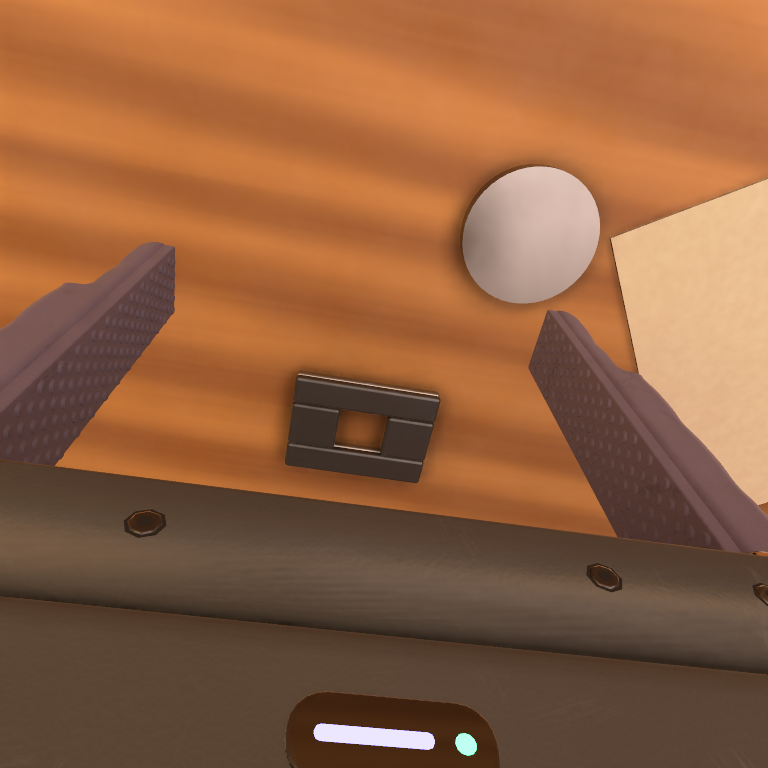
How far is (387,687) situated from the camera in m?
0.06

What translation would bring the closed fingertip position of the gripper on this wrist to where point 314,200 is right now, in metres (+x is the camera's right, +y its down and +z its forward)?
(-0.024, -0.059, 0.064)

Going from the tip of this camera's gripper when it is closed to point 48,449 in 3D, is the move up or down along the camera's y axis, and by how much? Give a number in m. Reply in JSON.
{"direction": "down", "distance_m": 0.040}

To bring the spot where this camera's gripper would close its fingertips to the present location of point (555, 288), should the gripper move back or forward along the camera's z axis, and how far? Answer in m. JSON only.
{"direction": "forward", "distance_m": 0.078}

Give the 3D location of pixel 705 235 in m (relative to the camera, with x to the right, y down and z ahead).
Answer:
(0.154, -0.071, 0.280)

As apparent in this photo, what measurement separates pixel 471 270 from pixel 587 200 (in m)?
0.06

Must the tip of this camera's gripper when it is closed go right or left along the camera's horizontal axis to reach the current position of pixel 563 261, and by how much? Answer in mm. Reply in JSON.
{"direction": "right", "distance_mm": 93}

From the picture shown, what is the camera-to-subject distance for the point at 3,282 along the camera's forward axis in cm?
28.6

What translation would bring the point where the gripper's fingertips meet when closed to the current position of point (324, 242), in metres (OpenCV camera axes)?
(-0.021, -0.042, 0.073)

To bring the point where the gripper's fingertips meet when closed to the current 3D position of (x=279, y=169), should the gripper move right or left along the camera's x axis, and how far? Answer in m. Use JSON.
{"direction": "left", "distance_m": 0.039}

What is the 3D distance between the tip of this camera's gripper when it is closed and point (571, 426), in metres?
0.08

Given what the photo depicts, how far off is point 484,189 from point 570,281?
62 mm

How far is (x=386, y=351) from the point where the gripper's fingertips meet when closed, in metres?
0.10

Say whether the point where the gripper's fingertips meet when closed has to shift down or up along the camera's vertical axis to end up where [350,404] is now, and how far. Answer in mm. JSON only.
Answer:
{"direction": "down", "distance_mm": 37}

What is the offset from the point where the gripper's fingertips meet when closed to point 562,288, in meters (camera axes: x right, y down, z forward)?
(0.095, -0.021, 0.079)

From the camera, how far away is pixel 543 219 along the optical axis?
0.882 feet

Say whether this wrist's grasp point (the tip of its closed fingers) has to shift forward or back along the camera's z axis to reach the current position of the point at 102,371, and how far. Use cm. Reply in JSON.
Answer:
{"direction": "back", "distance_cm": 6.2}

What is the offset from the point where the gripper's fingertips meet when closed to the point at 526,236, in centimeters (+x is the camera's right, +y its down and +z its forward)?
(7.4, -4.3, 6.6)

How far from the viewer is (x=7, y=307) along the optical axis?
292 mm

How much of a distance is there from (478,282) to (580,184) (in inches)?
2.44
